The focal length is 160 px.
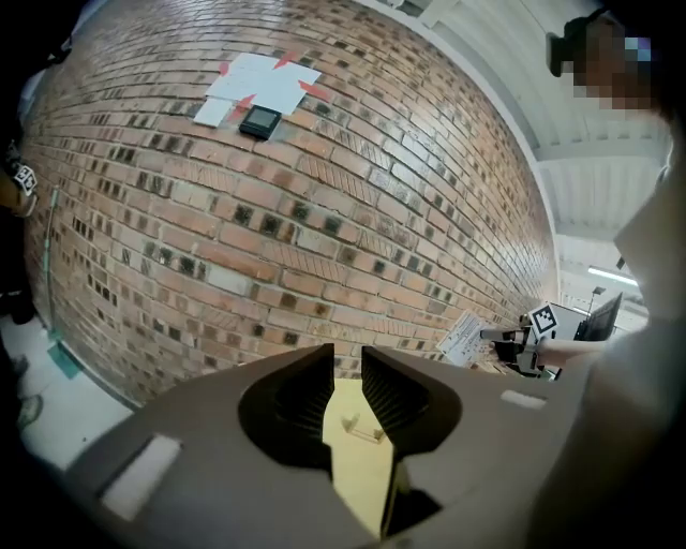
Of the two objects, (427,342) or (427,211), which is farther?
(427,342)

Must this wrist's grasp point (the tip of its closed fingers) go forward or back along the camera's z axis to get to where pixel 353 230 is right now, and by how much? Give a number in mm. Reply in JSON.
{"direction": "forward", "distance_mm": 337}

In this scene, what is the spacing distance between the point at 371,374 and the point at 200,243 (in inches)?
19.03

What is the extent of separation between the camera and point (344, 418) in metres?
0.385

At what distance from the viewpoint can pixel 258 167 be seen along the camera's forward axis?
1.120 ft

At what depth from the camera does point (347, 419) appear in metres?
0.385

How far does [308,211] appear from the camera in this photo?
0.402m

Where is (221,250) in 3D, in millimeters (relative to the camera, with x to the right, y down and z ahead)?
(-319, -53, 358)

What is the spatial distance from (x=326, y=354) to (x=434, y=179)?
640 mm

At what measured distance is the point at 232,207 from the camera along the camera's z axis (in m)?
0.345

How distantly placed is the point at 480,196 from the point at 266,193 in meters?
0.863

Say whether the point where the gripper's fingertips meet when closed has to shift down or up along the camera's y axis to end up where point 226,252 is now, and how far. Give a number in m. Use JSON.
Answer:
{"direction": "up", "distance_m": 0.101}

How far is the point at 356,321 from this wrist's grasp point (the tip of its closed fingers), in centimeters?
42.0

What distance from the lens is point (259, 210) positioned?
0.367 m

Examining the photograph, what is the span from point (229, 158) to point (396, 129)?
0.501m

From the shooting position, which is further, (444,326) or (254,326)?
(444,326)

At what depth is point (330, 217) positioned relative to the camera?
1.384 feet

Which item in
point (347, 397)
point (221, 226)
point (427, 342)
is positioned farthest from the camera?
point (427, 342)

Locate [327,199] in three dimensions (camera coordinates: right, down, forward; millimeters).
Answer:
(-46, -189, 409)

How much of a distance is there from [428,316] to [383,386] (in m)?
0.637

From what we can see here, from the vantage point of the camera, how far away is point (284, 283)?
0.425m

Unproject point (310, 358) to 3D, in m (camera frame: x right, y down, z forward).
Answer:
(-0.019, 0.048, 0.080)

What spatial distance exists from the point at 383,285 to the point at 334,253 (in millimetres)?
192

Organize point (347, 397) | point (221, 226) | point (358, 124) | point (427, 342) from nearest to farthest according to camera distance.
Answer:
point (221, 226) → point (358, 124) → point (347, 397) → point (427, 342)

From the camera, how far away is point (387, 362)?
0.075m

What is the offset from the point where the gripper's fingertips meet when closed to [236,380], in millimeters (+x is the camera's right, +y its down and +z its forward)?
(-50, -10, -61)
